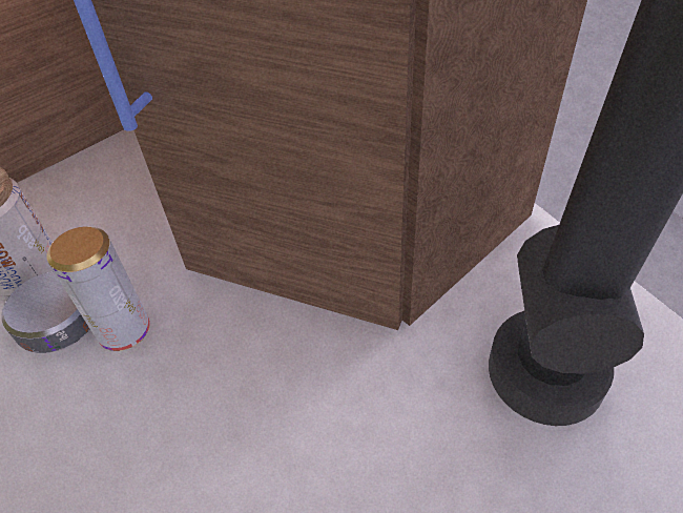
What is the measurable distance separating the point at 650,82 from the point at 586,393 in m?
0.308

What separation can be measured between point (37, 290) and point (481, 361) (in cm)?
45.9

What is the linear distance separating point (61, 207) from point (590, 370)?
0.640 meters

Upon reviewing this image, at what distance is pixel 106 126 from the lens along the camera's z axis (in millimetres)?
844

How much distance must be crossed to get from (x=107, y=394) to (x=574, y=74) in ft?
7.442

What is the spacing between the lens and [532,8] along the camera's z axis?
0.455 meters

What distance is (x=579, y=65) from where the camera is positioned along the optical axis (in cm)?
238.3

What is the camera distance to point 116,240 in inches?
28.60

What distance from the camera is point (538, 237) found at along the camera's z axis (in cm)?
49.5

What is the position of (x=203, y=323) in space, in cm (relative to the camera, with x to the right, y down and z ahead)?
(-14.5, 7.0, 64.1)

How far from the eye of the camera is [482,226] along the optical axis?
62.4cm

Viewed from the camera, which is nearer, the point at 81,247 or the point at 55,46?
the point at 81,247

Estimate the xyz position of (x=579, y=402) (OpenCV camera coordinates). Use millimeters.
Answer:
(209, 128, 521)

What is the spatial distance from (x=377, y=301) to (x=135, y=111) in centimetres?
27.8

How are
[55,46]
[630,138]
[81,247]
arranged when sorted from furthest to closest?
[55,46] → [81,247] → [630,138]

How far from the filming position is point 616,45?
2470 mm

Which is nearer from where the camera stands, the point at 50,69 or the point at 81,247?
the point at 81,247

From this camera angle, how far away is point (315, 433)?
0.554 meters

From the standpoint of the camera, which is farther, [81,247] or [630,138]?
[81,247]

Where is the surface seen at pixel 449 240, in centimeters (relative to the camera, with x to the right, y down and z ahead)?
(10.5, -1.6, 57.9)

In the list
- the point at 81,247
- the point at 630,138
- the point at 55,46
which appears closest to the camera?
the point at 630,138

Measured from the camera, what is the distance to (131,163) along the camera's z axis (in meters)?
0.819

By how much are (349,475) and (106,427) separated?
230 mm
